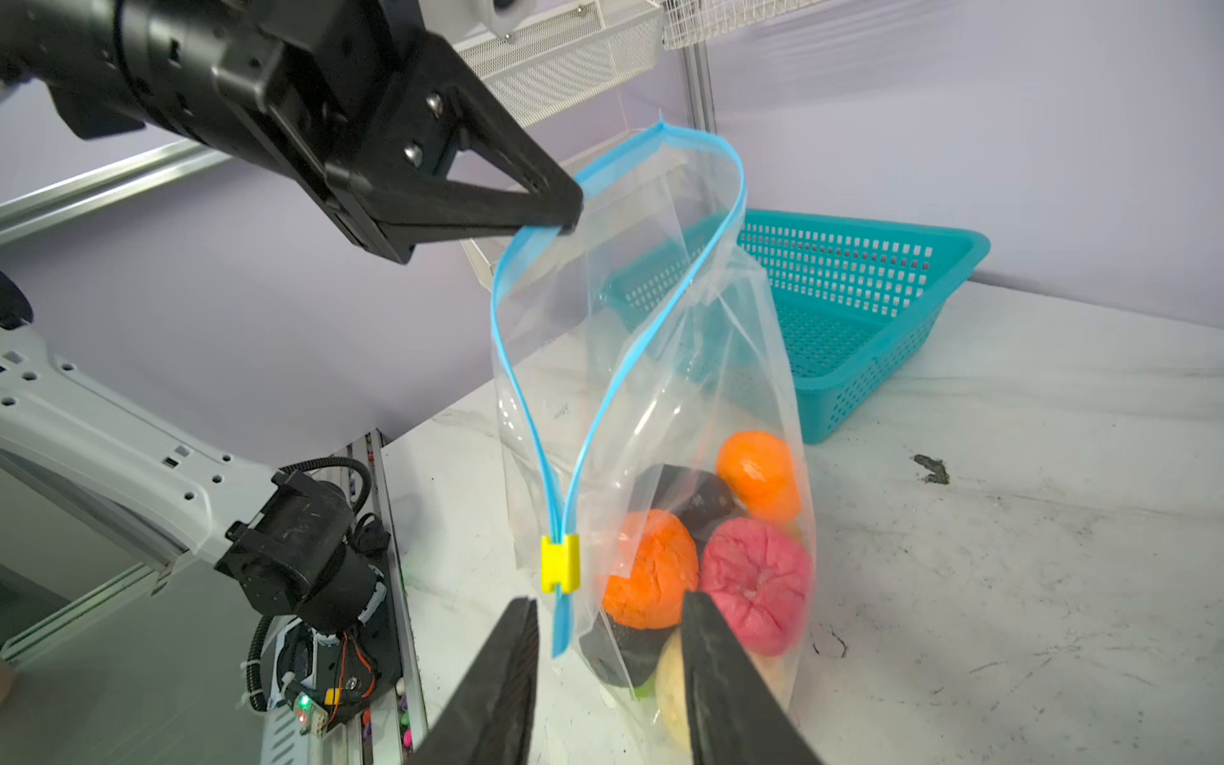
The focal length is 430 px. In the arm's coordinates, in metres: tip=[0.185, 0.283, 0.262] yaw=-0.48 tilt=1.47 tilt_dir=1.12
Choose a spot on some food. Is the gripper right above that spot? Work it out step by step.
Food: at (754, 564)
Going straight down, the gripper lands: below the picture
Error right in the picture ≈ 0.046 m
Error up in the picture ≈ 0.092 m
Picture right, in the arm's axes = (cos(yaw), sin(yaw)) = (cos(-0.48), sin(-0.48)) = (0.887, -0.462)
Picture up, in the arm's axes = (-sin(yaw), cos(yaw)) = (0.462, 0.887)
Move = error right × picture right + error up × picture up = 0.046 × (0.887, -0.462) + 0.092 × (0.462, 0.887) = (0.083, 0.060) m
Goal = tip + move = (0.185, 0.283) + (0.083, 0.060) = (0.268, 0.343) m
Length of the move = √(0.083² + 0.060²) = 0.102 m
Lined up (within 0.02 m)? 0.102 ≥ 0.02, so no
